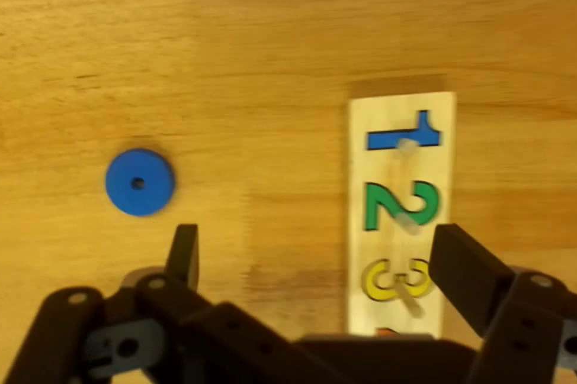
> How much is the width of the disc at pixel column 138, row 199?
0.039 m.
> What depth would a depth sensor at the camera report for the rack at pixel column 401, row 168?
0.243 m.
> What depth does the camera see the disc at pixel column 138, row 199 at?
0.246 m.
